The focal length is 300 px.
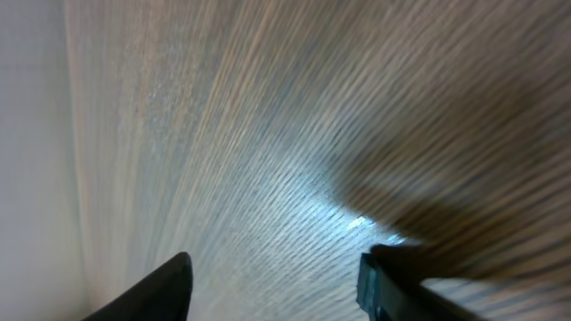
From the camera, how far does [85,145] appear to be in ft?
1.090

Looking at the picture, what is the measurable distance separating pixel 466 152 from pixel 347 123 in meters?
0.032

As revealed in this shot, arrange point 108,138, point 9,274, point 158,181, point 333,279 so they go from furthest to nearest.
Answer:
point 9,274 → point 108,138 → point 158,181 → point 333,279

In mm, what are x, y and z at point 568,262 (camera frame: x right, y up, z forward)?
(57, -21, 61)

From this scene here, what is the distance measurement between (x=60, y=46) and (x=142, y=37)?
0.209 m

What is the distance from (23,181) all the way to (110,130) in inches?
10.77

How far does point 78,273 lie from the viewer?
0.672 metres

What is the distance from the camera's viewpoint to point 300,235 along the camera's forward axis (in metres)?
0.115

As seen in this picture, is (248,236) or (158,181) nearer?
(248,236)

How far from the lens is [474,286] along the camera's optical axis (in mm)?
74

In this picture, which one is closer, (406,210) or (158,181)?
(406,210)

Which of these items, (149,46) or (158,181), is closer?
(149,46)

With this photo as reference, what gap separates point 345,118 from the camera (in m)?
0.088

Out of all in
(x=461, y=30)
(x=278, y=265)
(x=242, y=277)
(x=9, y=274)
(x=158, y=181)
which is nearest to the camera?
(x=461, y=30)

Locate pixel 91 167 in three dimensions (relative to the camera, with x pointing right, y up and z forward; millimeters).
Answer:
(-225, -8, 337)

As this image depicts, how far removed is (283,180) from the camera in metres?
0.114

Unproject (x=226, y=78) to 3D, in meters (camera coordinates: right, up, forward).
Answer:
(-0.025, 0.034, 0.123)

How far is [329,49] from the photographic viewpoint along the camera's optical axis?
86 millimetres

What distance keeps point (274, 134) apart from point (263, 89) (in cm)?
1.7

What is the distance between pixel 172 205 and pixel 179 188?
0.021 meters

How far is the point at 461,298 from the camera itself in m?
0.077

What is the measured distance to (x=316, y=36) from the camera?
0.290 ft

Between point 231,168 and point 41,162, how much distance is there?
1.341 ft
